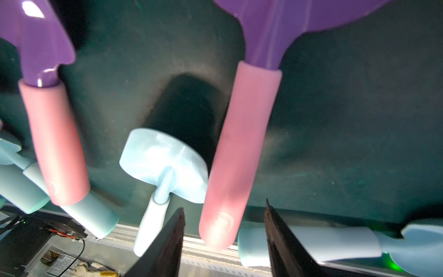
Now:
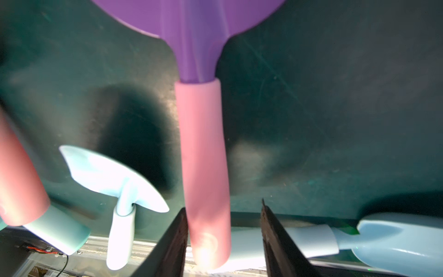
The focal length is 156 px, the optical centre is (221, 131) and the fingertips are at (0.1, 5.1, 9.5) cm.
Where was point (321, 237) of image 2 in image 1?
[360, 239]
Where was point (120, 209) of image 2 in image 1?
[158, 196]
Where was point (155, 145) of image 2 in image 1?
[207, 135]
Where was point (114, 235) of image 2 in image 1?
[146, 223]
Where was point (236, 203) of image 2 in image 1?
[275, 199]
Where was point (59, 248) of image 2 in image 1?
[89, 232]
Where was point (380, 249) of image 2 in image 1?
[423, 256]
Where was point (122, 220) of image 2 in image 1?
[157, 208]
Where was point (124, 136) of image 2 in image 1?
[178, 124]
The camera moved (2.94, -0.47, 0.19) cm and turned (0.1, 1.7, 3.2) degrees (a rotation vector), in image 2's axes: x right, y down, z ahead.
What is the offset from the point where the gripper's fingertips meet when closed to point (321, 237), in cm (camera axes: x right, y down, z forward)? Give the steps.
In image 1: (360, 239)
Lens distortion: small
Without the rotation = (360, 239) rotated by (-0.1, -1.7, -3.2) degrees = (358, 229)
Shift in x = 358 - 321 = 37 px
Pixels from centre = 358 - 221 = 137 px
Depth = (focal length * move right - pixels from centre * move ahead) / shift = (156 * 2.94 - 137 * 0.19) / 37 = (458.64 - 26.03) / 37 = 432.61 / 37 = 11.7 cm
Right of the camera ~ 7.5 cm
Down from the camera ~ 7.4 cm
Offset = (right, down, depth) - fingertips = (7.5, 7.4, 11.7) - (0.1, 5.1, 9.5) = (7.4, 2.3, 2.2) cm
Is that point where the fingertips would close? no
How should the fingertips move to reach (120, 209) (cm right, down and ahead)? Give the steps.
In image 1: (158, 196)
Lens distortion: small
Without the rotation = (158, 196) rotated by (-0.1, -1.7, -3.2) degrees = (156, 201)
Shift in x = 156 - 120 = 36 px
Pixels from centre = 156 - 221 = -65 px
Depth = (focal length * move right - pixels from centre * move ahead) / shift = (156 * 2.94 - (-65) * 0.19) / 36 = (458.64 - (-12.35)) / 36 = 470.99 / 36 = 13.1 cm
Right of the camera ~ -8.5 cm
Down from the camera ~ 6.1 cm
Offset = (right, down, depth) - fingertips = (-8.5, 6.1, 13.1) - (0.1, 5.1, 9.5) = (-8.6, 1.0, 3.6) cm
Is that point where the fingertips would close? no
